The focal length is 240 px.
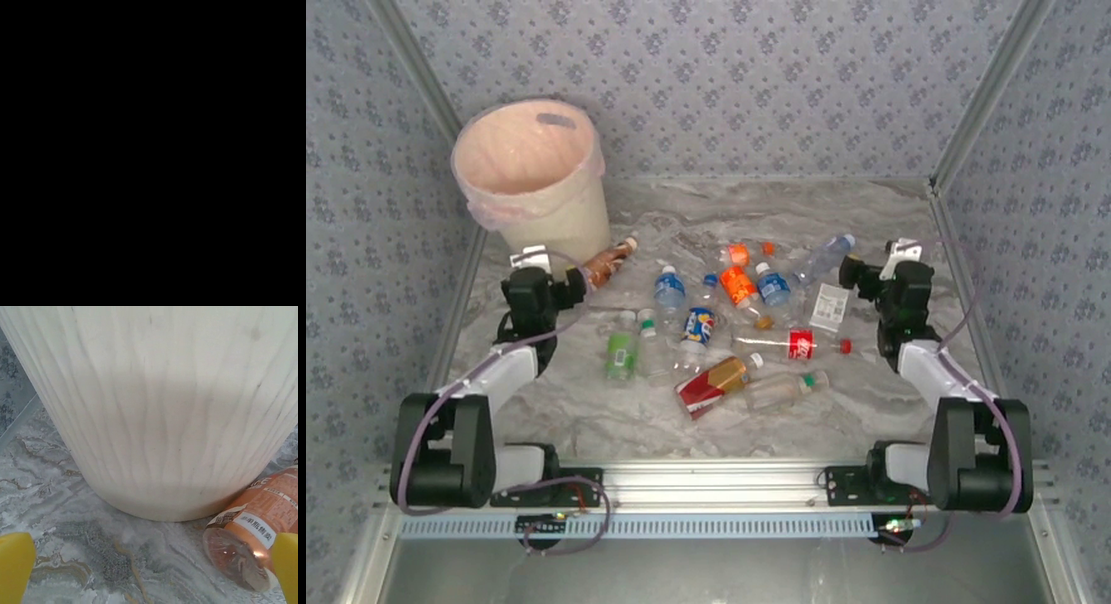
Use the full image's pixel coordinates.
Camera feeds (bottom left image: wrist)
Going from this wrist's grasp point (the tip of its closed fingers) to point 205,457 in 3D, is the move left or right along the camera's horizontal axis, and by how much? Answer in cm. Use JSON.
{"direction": "right", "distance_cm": 3.2}

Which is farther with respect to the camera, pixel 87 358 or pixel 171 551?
pixel 171 551

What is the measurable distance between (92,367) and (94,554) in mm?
172

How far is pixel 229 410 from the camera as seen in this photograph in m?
0.113

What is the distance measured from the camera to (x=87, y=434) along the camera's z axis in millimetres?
144

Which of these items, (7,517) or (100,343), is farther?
(7,517)

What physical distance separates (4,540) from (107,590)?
0.463ft

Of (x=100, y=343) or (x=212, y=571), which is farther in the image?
(x=212, y=571)

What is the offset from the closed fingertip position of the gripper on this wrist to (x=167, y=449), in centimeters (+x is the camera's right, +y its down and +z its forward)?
(0.9, -3.8, 4.4)

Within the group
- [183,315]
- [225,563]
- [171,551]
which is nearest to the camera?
[183,315]

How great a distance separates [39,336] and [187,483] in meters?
0.121

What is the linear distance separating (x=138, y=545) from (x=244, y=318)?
19.3cm

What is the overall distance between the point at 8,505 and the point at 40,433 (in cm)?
10.1

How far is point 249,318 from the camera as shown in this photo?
7.8cm

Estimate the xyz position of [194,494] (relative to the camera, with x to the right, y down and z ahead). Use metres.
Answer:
(0.034, 0.030, 0.184)

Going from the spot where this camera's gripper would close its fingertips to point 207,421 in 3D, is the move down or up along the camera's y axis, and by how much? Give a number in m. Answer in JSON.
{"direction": "up", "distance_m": 0.052}

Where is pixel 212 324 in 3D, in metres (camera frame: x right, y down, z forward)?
(0.021, -0.043, 0.079)

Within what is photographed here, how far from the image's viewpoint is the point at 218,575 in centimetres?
20.1

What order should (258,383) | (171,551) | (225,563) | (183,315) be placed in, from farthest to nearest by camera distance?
(171,551) → (225,563) → (258,383) → (183,315)

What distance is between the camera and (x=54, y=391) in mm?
125

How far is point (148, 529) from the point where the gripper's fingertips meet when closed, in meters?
0.139

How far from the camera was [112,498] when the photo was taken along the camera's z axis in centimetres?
22.0

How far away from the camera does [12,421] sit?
1.261ft

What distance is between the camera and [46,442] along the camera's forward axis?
0.302 m

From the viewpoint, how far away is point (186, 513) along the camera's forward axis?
0.702 feet

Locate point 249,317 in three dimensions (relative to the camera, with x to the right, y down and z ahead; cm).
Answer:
(3.2, -4.4, 7.8)

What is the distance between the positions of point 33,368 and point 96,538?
0.159 metres
